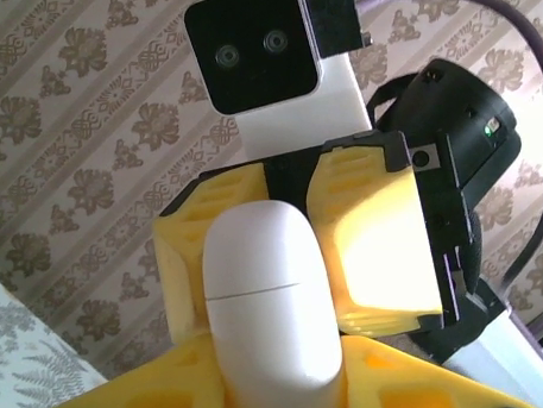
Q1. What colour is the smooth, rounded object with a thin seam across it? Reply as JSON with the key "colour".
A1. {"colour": "white"}

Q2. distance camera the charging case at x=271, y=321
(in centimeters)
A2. 6.9

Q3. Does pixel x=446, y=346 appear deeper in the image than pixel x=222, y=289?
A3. yes

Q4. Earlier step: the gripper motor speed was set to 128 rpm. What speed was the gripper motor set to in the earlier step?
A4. 128 rpm

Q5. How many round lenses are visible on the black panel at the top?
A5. Two

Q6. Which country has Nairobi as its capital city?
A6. Kenya

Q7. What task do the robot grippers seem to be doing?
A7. Handing over a small object

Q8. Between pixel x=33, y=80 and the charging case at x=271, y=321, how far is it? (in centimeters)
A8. 68.4

